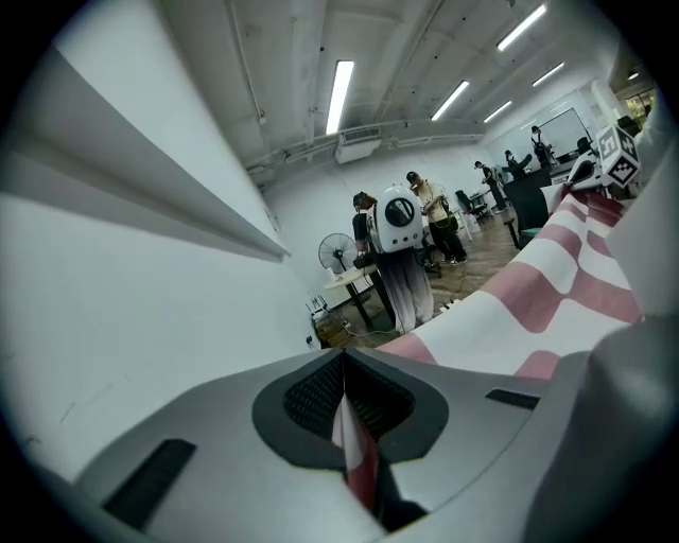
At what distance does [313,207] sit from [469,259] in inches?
118.72

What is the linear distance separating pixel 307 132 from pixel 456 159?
4.77m

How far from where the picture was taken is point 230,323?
21.27 inches

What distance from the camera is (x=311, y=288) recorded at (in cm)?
310.9

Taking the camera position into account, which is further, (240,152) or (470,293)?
(240,152)

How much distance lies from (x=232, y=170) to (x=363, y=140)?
2684mm

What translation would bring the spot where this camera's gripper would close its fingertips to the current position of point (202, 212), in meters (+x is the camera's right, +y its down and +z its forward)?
(-0.645, -0.321, 0.468)

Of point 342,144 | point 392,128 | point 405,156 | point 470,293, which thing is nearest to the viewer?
point 470,293

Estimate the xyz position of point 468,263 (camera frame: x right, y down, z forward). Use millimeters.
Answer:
(1946, -108, 2059)

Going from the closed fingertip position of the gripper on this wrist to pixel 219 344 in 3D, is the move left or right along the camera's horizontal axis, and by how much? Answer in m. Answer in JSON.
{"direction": "left", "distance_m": 0.402}

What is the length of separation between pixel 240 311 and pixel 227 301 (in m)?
0.09

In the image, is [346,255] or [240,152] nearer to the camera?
[240,152]

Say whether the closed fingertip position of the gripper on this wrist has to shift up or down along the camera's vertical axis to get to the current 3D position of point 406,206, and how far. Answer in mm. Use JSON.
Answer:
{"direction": "up", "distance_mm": 437}

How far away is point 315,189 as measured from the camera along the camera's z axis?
3.14 m

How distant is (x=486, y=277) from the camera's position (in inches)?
58.48

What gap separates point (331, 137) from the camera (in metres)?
2.56

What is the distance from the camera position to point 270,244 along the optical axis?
1.65 meters

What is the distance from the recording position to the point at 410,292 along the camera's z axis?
4.196 feet

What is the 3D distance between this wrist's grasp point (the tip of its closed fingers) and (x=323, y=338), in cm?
205.9

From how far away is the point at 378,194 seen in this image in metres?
3.38

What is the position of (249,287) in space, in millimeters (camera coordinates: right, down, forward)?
(-547, 105, 888)

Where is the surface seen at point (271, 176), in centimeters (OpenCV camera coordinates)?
(-134.6, -182.9, 270.5)

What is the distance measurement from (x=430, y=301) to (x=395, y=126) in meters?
4.13

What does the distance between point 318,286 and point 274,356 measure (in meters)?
2.41

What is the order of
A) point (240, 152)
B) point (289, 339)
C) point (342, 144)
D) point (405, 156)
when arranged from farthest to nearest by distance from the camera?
point (405, 156) > point (342, 144) > point (240, 152) > point (289, 339)

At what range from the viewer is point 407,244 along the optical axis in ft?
3.20

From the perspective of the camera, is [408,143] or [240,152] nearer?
[240,152]
